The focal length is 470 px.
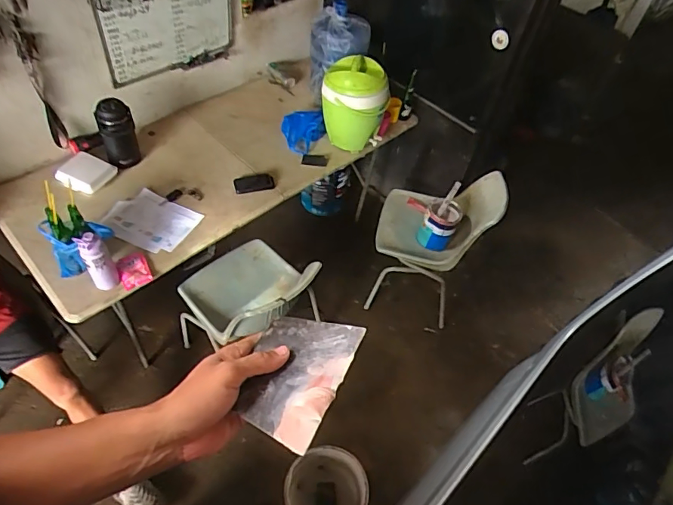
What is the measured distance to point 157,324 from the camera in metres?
2.264

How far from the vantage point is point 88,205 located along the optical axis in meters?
1.795

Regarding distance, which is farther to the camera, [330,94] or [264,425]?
[330,94]

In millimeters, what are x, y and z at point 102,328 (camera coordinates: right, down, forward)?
(-1088, 353, 2194)

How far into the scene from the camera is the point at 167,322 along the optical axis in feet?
7.408

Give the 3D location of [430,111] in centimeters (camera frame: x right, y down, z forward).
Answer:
(45.5, -67.9, 227.3)

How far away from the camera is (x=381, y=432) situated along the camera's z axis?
85.89 inches

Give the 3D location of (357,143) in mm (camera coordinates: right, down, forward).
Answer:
(92, -475, 2053)

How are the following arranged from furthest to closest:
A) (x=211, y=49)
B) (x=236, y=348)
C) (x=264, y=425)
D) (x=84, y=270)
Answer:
(x=211, y=49), (x=84, y=270), (x=236, y=348), (x=264, y=425)

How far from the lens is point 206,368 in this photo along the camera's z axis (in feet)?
1.432

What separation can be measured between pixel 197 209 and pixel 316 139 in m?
0.645

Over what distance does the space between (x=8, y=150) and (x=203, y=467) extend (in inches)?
57.61

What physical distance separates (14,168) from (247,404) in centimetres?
181.1

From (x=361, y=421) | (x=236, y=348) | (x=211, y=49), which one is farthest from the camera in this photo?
(x=361, y=421)

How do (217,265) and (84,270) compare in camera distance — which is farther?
(217,265)

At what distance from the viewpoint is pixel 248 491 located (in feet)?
6.485

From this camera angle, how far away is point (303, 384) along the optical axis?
447mm

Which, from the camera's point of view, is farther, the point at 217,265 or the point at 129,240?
the point at 217,265

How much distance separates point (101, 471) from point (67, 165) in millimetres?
1713

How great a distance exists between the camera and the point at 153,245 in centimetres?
170.8

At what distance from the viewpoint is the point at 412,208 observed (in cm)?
236.9

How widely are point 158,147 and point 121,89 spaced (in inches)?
9.98

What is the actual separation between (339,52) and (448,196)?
80.2 centimetres
